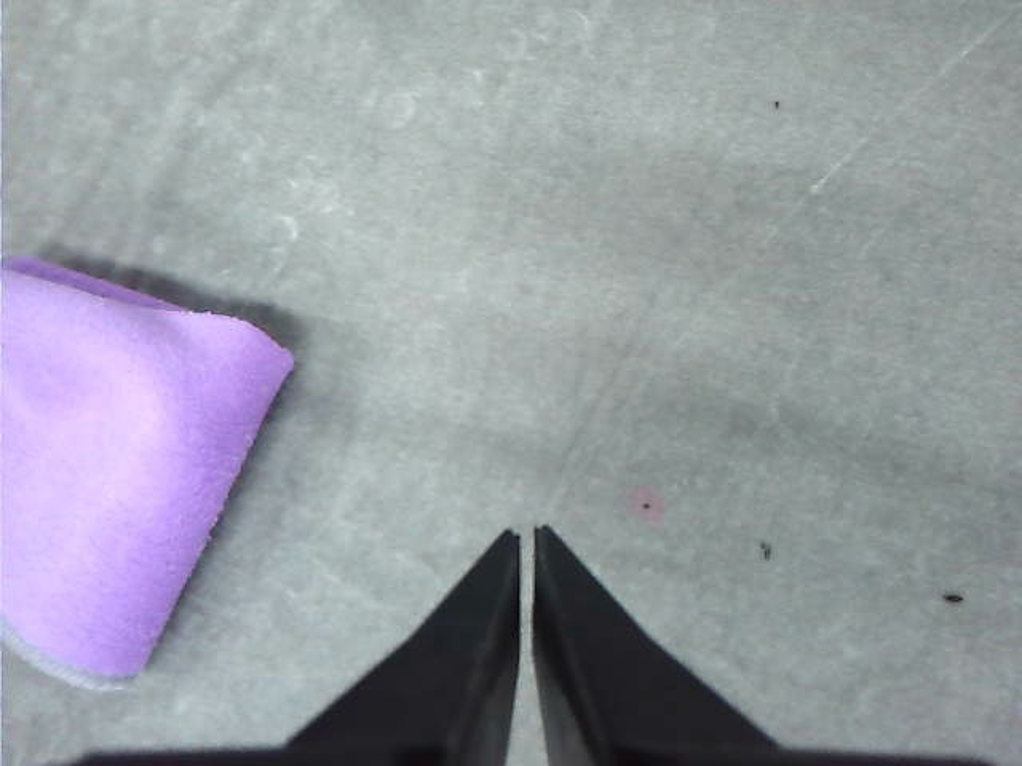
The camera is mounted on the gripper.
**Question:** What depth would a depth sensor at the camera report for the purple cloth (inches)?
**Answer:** About 8.9 inches.

